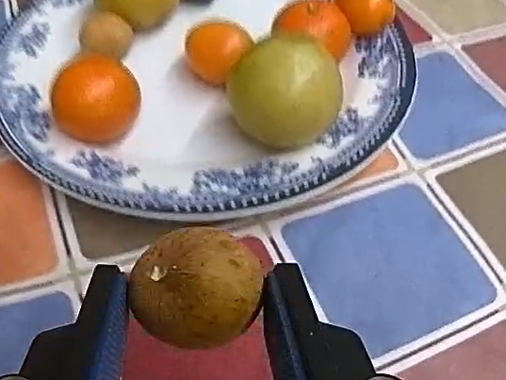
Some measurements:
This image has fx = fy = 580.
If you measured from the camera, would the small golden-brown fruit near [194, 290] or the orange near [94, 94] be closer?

small golden-brown fruit

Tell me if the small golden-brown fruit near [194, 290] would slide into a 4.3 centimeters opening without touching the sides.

yes

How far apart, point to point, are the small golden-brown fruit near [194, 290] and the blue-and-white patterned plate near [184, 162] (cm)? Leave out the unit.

14.0

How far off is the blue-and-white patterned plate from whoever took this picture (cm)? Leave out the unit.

24.8

